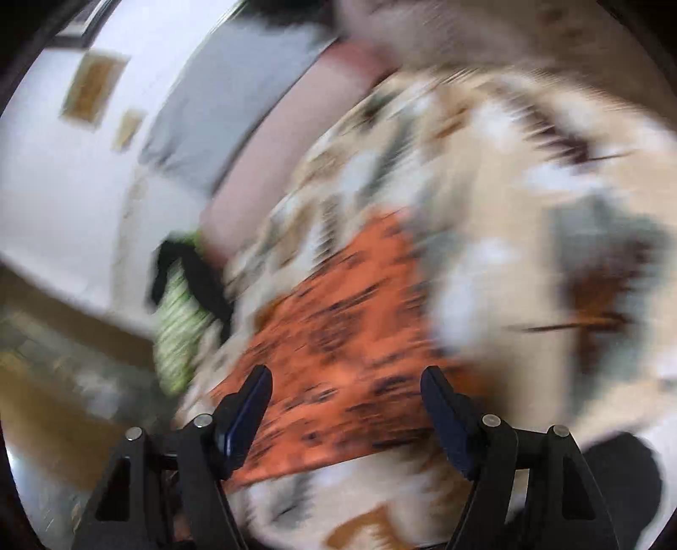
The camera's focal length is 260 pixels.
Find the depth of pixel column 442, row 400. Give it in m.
0.087 metres.
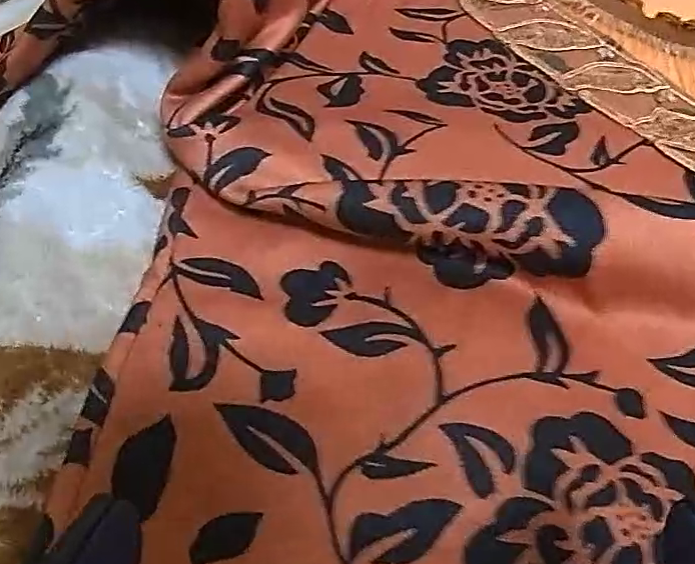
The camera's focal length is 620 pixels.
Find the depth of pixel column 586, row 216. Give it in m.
0.180 metres.
